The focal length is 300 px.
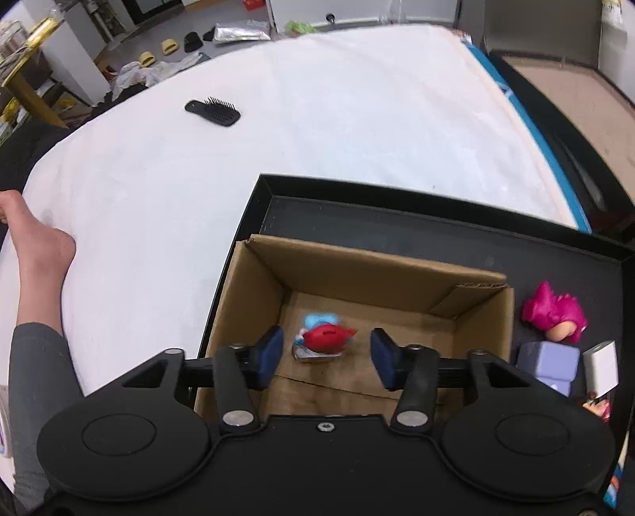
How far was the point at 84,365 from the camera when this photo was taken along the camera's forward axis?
265 mm

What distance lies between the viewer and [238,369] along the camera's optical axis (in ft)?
0.268

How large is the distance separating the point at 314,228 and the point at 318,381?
140 mm

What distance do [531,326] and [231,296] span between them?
250 mm

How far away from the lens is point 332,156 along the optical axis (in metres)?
0.316

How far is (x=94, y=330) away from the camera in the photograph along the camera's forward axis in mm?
279

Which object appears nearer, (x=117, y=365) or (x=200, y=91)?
(x=117, y=365)

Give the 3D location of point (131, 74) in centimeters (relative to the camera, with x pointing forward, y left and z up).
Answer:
(101.3, 97.9, 95.0)

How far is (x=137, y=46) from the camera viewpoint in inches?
60.86

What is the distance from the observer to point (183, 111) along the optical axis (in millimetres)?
393

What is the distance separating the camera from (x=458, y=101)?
31.8 cm

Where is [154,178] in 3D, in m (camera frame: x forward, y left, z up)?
(0.347, 0.236, 0.118)

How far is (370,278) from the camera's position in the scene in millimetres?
181

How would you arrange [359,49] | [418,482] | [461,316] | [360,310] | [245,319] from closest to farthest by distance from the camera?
[418,482]
[245,319]
[461,316]
[360,310]
[359,49]

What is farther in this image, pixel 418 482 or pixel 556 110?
pixel 556 110

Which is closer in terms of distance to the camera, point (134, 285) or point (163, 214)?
point (134, 285)

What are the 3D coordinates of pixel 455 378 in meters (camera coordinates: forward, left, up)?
(0.086, -0.042, -0.037)

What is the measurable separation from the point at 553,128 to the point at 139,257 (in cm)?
59.9

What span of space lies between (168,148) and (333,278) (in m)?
0.341

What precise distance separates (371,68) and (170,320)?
16.59 inches

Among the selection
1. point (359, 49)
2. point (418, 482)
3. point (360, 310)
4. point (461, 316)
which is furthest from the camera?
point (359, 49)

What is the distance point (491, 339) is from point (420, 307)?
0.072 m

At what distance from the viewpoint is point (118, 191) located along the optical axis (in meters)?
0.352
